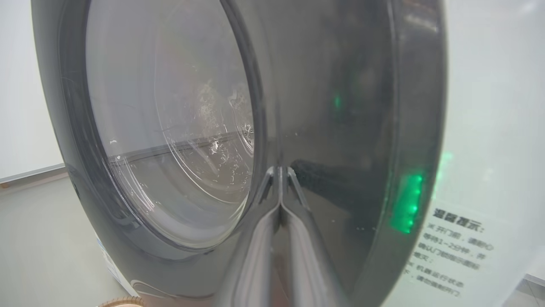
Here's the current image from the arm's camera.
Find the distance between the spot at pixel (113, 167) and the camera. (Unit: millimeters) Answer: 299 mm
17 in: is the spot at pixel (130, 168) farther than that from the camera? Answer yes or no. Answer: no
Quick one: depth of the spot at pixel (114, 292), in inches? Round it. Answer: 20 in
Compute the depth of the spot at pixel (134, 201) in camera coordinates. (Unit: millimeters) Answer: 289 mm
